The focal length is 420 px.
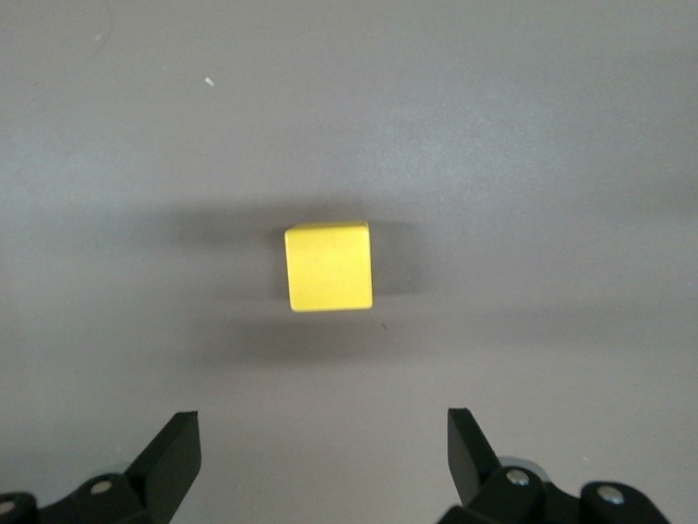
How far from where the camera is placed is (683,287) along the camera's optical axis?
0.948 ft

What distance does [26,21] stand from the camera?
0.906ft

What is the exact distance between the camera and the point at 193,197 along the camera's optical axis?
0.292m

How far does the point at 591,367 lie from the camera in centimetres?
30.1

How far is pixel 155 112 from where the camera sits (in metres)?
0.283

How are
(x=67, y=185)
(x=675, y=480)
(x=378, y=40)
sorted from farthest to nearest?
(x=675, y=480)
(x=67, y=185)
(x=378, y=40)

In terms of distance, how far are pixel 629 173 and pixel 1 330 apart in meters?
0.462

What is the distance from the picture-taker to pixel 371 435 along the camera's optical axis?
31.7 cm

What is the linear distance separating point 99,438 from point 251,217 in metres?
0.214

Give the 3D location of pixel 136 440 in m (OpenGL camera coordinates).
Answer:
(-0.167, -0.138, -0.326)

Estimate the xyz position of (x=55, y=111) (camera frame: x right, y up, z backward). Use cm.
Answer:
(-20.3, 10.4, -28.5)

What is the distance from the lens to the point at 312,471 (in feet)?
1.064

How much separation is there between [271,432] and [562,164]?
28.3cm

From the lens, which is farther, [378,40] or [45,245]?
[45,245]

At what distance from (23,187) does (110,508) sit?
0.288 meters

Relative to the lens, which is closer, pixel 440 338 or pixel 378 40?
pixel 378 40

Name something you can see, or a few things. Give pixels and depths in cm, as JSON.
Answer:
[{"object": "block", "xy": [329, 268], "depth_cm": 24.9}]

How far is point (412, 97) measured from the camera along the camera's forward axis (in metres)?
0.275
